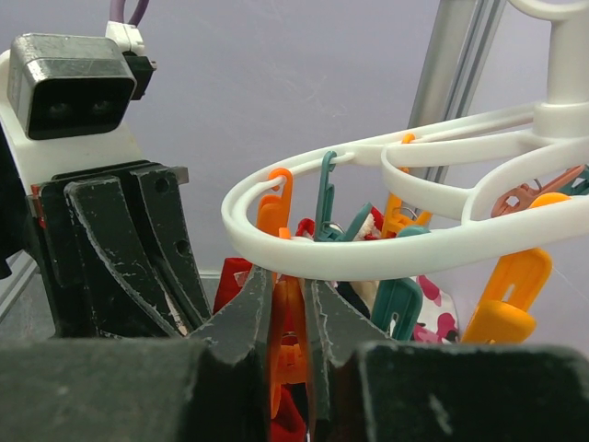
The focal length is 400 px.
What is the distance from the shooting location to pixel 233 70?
635mm

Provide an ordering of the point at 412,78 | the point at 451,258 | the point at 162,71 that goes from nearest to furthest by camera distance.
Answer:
1. the point at 451,258
2. the point at 162,71
3. the point at 412,78

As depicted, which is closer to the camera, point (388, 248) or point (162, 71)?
point (388, 248)

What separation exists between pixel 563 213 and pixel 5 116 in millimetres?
219

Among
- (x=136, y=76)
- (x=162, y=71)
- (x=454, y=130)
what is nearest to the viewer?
(x=136, y=76)

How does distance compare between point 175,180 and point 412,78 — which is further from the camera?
point 412,78

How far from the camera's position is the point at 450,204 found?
143 mm

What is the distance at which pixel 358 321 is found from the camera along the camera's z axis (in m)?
0.087

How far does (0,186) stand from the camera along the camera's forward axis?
0.239 meters

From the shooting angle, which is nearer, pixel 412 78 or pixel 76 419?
pixel 76 419

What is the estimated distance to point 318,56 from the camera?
0.638 meters

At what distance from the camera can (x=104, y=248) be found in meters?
0.172

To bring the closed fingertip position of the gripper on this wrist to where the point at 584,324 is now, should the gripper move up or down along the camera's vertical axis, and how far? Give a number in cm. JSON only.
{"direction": "down", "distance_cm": 9.9}

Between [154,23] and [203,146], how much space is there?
0.665ft

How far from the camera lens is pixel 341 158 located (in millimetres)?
214

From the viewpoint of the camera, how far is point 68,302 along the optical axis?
0.628 ft

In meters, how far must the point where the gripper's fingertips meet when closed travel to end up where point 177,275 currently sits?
0.068

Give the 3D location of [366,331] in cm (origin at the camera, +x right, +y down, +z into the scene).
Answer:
(1.5, 2.3, 8.2)

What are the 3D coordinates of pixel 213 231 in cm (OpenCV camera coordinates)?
(-16.1, 2.1, 79.1)

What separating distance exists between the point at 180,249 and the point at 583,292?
45.8 cm

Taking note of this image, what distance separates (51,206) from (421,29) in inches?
24.71

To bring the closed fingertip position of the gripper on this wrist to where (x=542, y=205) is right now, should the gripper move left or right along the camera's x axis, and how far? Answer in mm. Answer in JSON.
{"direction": "right", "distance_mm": 77}

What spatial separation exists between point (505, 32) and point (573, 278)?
37.5 cm

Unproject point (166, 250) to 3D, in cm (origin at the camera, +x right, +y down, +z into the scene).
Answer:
(-6.1, 1.4, 19.0)

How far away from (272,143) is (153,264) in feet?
1.776

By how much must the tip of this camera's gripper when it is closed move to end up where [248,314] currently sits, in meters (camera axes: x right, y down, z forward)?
(-0.010, 0.004, -0.058)

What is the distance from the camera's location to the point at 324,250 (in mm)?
117
